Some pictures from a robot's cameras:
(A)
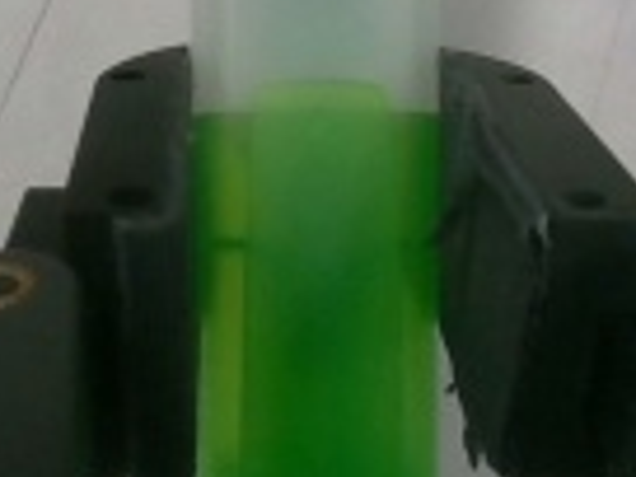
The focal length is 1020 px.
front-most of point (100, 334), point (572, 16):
point (100, 334)
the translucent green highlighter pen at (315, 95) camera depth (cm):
8.9
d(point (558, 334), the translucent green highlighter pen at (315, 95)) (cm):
2.9
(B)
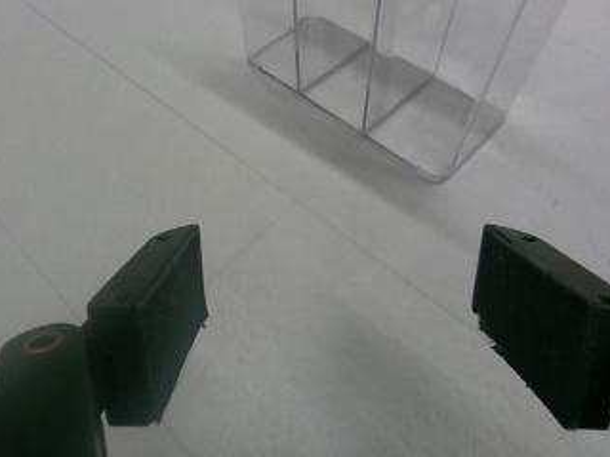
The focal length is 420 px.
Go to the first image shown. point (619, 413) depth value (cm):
8.4
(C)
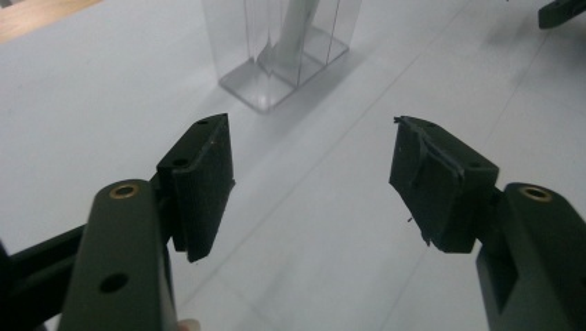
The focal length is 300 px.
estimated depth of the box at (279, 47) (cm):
21.2
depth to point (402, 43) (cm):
31.1
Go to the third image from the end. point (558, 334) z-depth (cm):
8.2
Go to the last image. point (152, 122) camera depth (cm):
23.3
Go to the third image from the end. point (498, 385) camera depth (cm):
8.5
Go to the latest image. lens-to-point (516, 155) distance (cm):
23.7
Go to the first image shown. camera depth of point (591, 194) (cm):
8.2
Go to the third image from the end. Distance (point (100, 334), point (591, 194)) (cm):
4.0
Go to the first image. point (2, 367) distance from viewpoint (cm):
6.7
